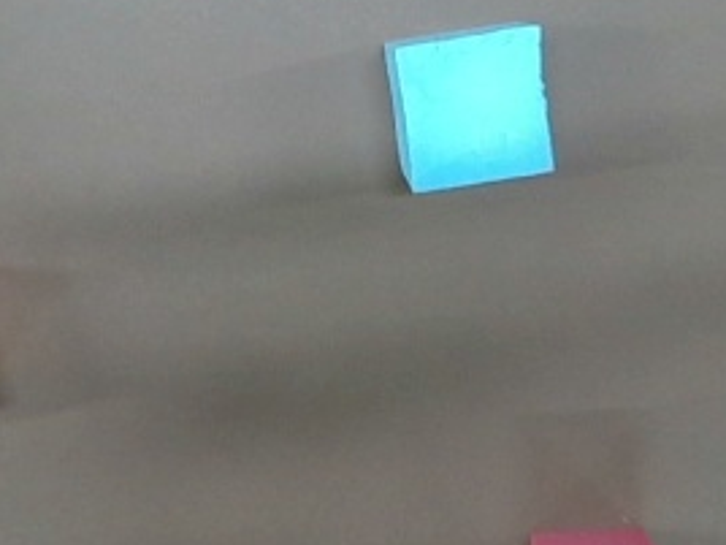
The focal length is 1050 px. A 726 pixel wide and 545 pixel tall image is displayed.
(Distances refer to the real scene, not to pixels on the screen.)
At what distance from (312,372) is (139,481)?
106 mm

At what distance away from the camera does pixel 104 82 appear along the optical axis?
1.573ft

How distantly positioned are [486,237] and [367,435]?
4.59 inches

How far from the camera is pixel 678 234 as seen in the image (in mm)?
508

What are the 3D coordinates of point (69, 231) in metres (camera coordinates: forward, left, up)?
(0.497, 0.140, 0.019)

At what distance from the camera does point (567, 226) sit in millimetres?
505

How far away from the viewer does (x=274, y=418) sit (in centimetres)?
52.6

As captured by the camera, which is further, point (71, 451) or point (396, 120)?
point (71, 451)

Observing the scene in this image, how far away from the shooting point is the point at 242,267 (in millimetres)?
505

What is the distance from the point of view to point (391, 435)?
20.89 inches

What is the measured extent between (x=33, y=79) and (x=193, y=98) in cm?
7.3

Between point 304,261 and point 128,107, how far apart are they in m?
0.109

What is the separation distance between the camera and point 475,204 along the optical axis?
1.643 feet

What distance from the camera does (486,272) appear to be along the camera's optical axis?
51.0cm

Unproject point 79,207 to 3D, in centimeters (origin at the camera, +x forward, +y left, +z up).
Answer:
(49.4, 13.4, 3.1)

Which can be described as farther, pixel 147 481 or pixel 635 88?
pixel 147 481

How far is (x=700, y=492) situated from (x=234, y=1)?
33.9cm

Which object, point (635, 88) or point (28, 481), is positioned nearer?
point (635, 88)

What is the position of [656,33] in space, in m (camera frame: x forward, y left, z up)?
(0.483, -0.135, 0.109)

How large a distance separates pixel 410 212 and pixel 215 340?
11.4 cm

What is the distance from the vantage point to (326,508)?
54.0 cm
